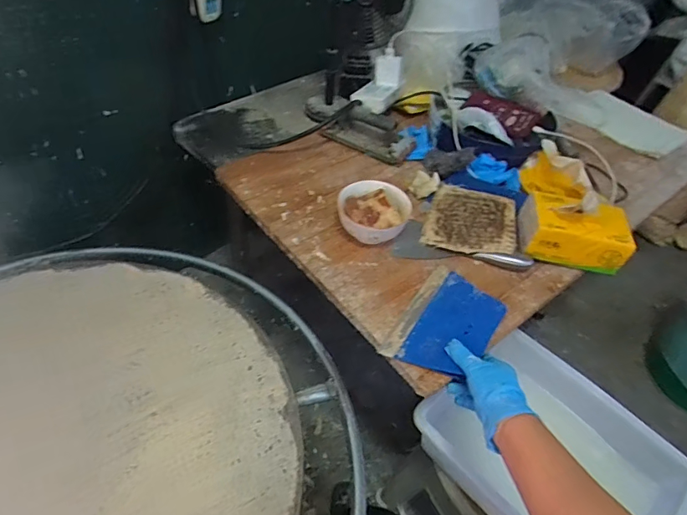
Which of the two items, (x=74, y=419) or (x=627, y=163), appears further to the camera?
(x=627, y=163)

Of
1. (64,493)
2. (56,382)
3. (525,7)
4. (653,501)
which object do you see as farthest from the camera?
(525,7)

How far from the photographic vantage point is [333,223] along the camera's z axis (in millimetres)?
799

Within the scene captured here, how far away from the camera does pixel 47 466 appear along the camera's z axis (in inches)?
19.34

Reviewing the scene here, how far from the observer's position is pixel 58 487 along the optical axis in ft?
1.576

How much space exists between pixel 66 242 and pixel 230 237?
0.386 metres

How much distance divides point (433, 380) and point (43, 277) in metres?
0.543

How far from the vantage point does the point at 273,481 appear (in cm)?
49.2

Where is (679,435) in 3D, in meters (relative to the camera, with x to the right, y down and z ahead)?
(0.874, 0.464, 1.209)

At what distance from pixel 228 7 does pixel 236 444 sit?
0.947m

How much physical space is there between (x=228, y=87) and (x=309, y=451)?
90.6 centimetres

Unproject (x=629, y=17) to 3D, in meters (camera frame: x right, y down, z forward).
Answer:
(0.988, -0.828, 1.607)

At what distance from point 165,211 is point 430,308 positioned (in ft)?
2.487

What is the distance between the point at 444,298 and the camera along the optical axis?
27.75 inches

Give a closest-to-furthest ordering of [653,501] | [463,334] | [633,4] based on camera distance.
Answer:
[463,334] < [653,501] < [633,4]

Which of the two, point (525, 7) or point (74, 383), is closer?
point (74, 383)

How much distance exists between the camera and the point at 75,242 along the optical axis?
106.7cm

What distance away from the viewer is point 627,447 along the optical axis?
75.9cm

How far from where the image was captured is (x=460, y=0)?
118.6cm

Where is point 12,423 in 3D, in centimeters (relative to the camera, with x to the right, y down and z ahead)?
(-36.4, 18.2, 51.1)

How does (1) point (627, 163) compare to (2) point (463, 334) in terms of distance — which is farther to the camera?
(1) point (627, 163)

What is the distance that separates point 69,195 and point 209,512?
2.686ft

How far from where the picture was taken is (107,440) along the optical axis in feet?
1.667
